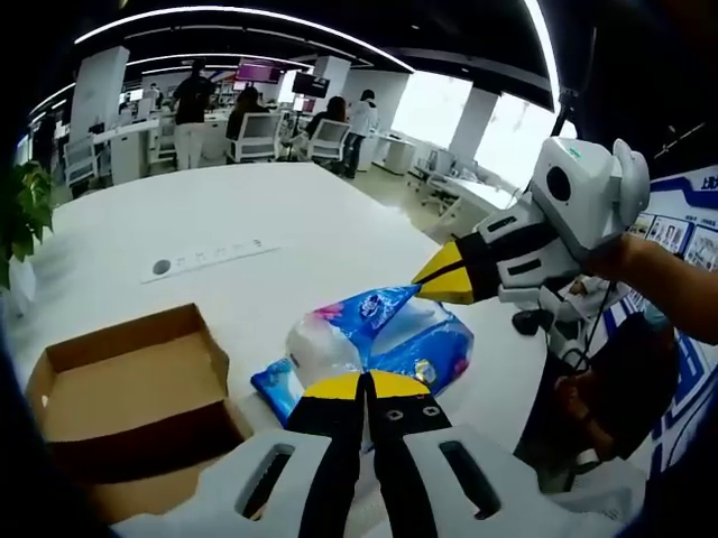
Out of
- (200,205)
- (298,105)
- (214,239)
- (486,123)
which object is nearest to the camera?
(214,239)

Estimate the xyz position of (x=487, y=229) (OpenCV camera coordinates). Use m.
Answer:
(0.095, -0.030, 0.170)

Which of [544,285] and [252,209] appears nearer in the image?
[544,285]

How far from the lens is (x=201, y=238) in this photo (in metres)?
0.409

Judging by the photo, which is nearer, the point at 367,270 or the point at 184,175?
the point at 367,270

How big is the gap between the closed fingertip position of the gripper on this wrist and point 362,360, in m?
0.002

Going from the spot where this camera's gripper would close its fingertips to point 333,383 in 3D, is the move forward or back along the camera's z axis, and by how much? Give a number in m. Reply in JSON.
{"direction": "back", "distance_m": 0.031}

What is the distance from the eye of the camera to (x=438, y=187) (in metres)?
3.516

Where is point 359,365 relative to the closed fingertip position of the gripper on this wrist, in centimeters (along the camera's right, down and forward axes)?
(-0.2, 0.4, 0.0)

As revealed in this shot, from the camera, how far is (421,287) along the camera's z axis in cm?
17.7

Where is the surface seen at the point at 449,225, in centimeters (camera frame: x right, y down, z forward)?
(99.8, -50.7, 275.5)

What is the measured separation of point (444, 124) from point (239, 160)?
13.564 feet

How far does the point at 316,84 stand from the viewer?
2.790m

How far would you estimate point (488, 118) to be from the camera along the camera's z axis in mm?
3575

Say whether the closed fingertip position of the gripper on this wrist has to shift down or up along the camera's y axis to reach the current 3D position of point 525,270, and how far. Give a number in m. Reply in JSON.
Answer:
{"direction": "up", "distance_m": 0.048}

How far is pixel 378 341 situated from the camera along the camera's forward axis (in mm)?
139

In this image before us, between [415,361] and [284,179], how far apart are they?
0.806 meters

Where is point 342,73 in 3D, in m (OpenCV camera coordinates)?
(-0.652, -5.095, 4.670)

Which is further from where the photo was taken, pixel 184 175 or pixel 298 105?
pixel 298 105

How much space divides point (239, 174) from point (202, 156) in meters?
2.187

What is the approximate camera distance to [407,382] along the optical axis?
9.2 cm

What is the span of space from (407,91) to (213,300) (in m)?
6.008

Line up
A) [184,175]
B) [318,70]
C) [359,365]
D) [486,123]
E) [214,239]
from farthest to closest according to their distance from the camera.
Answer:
[318,70], [486,123], [184,175], [214,239], [359,365]

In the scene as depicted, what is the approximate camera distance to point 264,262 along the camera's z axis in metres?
0.414

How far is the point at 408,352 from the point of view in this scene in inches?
5.52

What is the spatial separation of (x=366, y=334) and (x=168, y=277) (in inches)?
15.17

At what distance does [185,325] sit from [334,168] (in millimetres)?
3527
